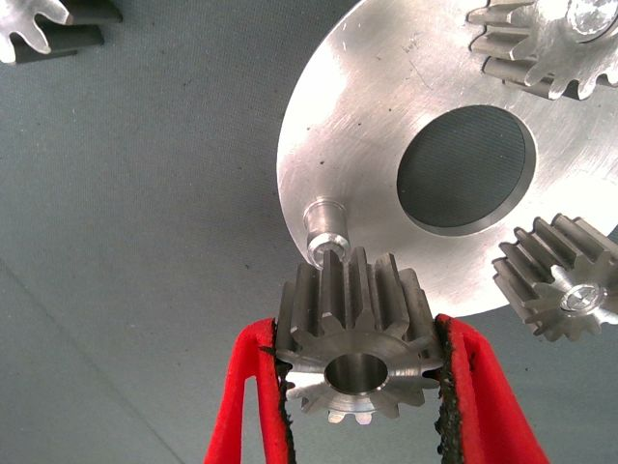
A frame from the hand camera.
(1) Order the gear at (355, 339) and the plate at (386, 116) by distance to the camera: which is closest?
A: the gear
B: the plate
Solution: A
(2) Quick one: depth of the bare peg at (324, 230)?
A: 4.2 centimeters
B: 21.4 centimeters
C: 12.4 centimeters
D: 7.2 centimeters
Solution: C
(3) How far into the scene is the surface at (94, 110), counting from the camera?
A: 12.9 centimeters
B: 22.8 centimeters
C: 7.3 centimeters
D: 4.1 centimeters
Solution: A
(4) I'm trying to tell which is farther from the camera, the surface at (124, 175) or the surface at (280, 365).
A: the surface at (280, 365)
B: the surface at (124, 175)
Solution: B
